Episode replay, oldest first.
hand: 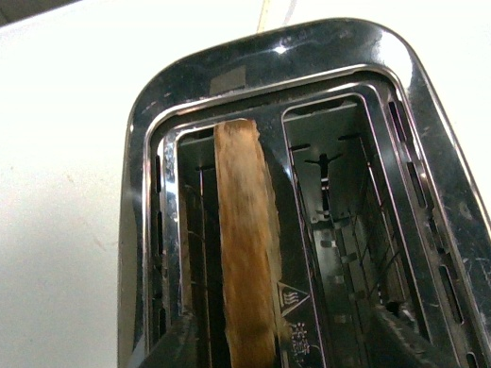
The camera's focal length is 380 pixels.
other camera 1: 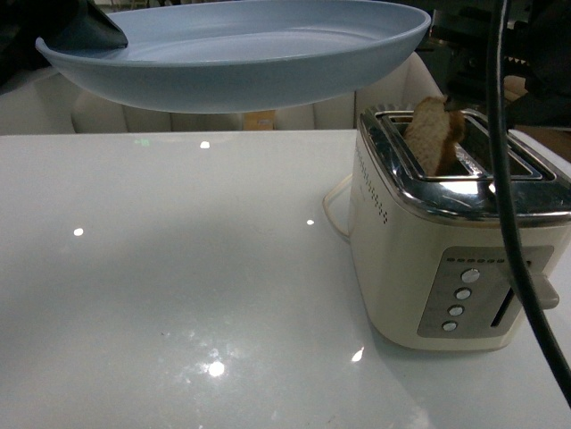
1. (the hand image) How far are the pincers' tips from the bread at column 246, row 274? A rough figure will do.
About 3 cm.
